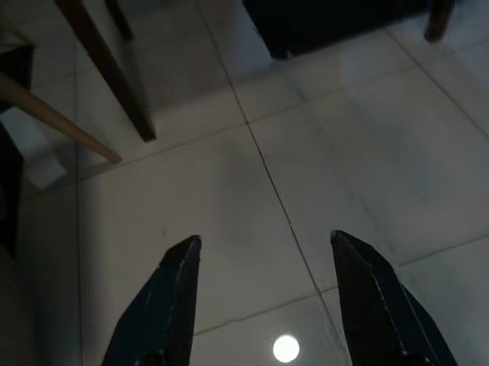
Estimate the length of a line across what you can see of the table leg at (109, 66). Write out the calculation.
Real size: about 4.9 cm
Edges: (99, 73), (117, 62)
Size in pixels = sqrt((117 - 99)^2 + (73 - 62)^2) = 21 px
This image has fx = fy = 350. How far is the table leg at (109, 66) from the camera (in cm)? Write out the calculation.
Depth = focal length * real size / size in pixels = 350 * 4.9 / 21 = 81.7 cm
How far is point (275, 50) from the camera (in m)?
1.162
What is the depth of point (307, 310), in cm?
73.5
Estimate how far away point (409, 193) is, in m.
0.825
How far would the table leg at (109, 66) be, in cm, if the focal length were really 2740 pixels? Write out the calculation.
Depth = focal length * real size / size in pixels = 2740 * 4.9 / 21 = 639.3 cm
